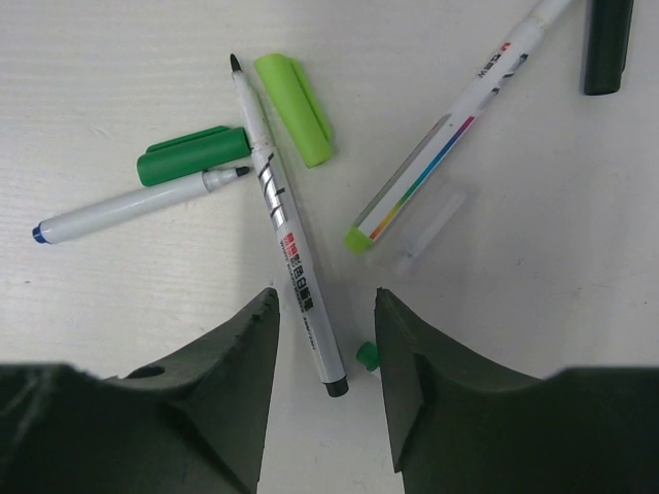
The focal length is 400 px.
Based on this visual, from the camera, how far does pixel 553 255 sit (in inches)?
6.10

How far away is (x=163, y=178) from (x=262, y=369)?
0.083 m

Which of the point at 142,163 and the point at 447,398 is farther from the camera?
the point at 142,163

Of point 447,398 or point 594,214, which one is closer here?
point 447,398

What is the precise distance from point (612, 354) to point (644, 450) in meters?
0.160

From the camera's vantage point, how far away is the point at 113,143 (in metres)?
0.154

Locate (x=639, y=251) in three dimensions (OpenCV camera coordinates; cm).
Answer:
(11.9, 0.1, 15.3)

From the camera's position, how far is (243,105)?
0.146 metres

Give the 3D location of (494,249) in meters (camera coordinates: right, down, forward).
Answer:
(0.064, 0.000, 0.155)

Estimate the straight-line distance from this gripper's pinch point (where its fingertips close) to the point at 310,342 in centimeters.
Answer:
2.3

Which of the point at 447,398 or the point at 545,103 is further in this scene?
the point at 545,103

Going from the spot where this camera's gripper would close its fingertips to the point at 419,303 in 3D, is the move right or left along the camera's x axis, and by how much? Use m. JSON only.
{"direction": "right", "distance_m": 0.037}

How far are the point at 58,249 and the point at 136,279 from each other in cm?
3.4

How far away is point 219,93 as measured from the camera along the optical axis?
0.493 feet

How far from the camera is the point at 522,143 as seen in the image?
149mm

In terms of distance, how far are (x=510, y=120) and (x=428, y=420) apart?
0.121 m

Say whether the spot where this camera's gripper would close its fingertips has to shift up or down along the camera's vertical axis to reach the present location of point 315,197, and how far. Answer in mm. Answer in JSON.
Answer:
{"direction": "up", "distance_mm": 38}

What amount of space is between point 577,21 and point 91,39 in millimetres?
178

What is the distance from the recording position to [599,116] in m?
0.146

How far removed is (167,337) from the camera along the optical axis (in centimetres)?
16.6

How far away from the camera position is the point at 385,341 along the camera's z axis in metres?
0.121

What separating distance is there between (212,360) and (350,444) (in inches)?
4.46

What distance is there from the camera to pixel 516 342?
0.161 meters

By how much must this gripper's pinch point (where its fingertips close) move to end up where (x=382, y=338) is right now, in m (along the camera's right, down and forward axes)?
(0.018, 0.010, -0.024)

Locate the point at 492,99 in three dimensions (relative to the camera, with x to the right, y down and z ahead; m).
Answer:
(0.060, -0.055, 0.147)
